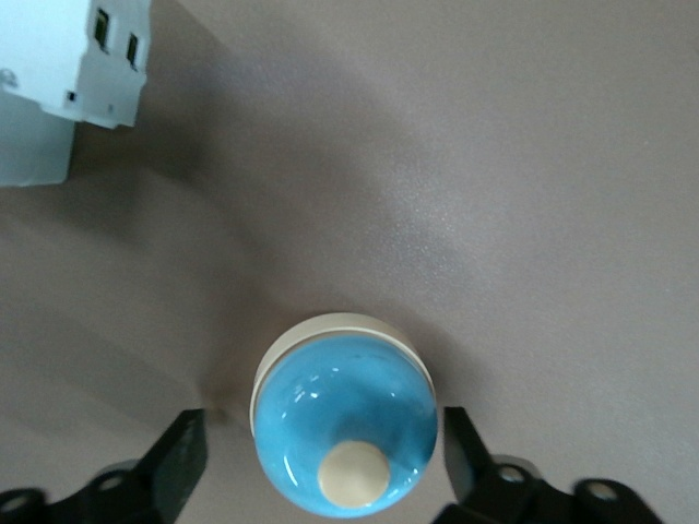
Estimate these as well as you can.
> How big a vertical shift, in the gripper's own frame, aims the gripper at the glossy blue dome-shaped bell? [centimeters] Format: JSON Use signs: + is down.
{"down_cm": -2.3}
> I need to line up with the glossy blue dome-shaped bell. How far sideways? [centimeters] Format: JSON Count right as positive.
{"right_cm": 0.8}
